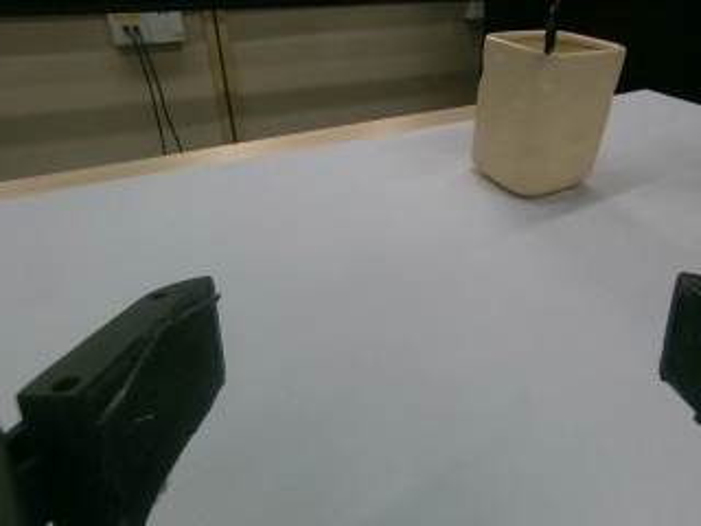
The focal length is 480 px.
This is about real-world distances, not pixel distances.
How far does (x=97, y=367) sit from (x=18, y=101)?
1460 mm

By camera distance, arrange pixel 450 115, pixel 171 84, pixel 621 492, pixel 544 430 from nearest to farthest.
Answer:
pixel 621 492 → pixel 544 430 → pixel 450 115 → pixel 171 84

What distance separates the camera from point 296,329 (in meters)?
0.250

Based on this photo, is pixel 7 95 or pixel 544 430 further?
pixel 7 95

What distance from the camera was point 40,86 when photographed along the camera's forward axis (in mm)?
1235

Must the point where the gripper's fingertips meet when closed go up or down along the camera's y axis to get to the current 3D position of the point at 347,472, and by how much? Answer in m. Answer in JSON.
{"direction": "down", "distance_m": 0.073}

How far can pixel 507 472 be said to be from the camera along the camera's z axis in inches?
7.05

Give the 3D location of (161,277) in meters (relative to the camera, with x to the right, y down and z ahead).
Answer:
(-0.110, 0.008, 0.291)

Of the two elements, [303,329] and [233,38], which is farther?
[233,38]

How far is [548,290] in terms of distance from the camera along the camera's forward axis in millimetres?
269

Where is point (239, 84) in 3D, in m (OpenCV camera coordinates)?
(-0.329, -0.538, 1.466)

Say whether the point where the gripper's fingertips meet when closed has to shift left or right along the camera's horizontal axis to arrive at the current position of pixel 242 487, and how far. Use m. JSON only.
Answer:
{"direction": "left", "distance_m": 0.060}

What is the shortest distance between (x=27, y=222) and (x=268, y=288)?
0.627ft

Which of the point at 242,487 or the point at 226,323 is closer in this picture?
the point at 242,487

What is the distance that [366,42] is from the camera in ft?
5.176

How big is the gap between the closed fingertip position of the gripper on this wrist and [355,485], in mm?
103

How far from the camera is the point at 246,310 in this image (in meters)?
0.263

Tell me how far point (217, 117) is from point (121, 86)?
264 mm

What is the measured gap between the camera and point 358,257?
0.993 feet

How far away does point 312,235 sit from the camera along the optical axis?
0.325 meters

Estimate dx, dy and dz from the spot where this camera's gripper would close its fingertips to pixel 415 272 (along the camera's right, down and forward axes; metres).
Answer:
(0.020, -0.002, 0.176)

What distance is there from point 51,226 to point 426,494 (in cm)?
30.6

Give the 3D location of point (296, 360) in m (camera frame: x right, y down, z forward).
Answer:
(-0.025, 0.047, 0.232)

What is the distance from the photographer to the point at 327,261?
0.981 ft

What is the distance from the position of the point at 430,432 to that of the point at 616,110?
52.8 cm

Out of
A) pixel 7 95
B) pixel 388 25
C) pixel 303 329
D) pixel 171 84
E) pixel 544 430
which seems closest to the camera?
pixel 544 430

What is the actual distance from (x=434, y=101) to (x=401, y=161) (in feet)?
5.002
